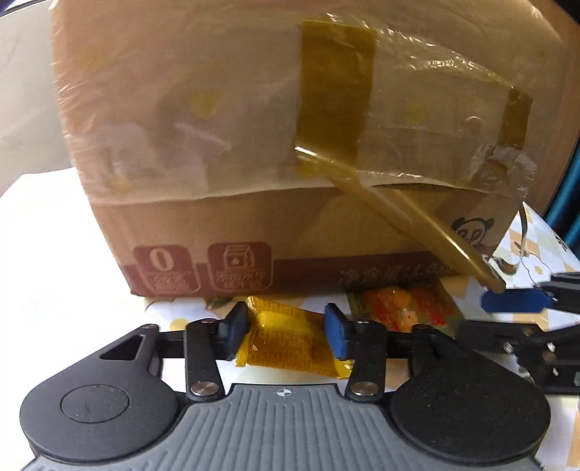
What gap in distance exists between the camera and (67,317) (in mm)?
150

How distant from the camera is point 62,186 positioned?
0.930ft

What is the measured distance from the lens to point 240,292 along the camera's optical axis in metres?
0.172

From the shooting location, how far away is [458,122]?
0.336 feet

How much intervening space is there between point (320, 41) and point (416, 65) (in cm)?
4.1

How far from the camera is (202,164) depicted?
0.348ft

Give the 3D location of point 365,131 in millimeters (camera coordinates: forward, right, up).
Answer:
(104, 33, 47)

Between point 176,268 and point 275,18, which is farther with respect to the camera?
point 176,268

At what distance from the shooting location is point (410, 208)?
0.283 feet

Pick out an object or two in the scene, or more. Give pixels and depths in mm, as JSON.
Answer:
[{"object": "yellow snack packet", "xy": [286, 341], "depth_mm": 131}]

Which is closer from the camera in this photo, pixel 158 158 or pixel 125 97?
pixel 125 97

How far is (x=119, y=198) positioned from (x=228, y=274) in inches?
3.02

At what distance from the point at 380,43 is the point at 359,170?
58 mm

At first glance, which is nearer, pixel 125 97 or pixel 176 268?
pixel 125 97

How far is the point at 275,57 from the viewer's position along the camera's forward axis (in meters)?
0.081

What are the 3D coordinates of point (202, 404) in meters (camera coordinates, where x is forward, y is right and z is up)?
(0.054, -0.020, -0.038)

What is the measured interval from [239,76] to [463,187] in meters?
0.129

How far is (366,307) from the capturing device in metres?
0.178
